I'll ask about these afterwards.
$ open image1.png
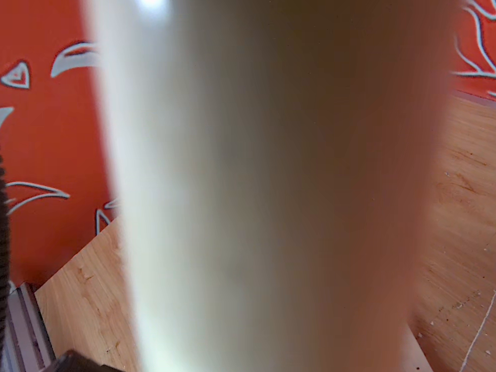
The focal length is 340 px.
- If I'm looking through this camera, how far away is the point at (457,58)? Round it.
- 21 inches.
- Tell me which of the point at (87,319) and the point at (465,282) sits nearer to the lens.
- The point at (465,282).
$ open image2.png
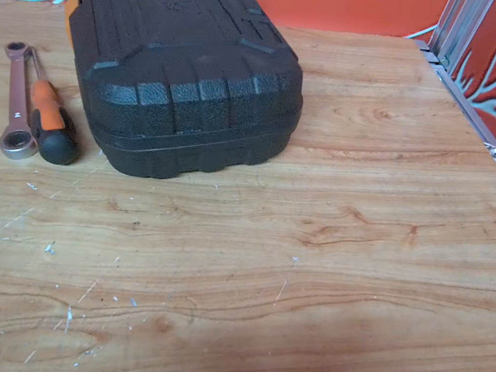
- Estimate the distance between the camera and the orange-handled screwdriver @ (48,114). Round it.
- 9 inches.
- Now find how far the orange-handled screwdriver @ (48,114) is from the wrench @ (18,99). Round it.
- 2 inches.
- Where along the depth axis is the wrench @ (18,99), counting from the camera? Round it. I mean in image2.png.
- 11 inches.
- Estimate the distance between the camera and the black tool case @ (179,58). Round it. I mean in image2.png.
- 8 inches.
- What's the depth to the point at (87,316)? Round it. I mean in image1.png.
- 21 inches.
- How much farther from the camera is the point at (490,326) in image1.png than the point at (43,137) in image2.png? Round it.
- 5 inches.
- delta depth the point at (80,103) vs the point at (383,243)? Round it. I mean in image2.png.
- 2 inches.
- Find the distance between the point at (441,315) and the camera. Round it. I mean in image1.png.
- 14 inches.
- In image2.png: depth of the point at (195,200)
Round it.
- 9 inches.
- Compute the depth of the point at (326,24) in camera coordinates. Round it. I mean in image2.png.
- 18 inches.
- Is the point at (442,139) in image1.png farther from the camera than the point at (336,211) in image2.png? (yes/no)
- Yes.
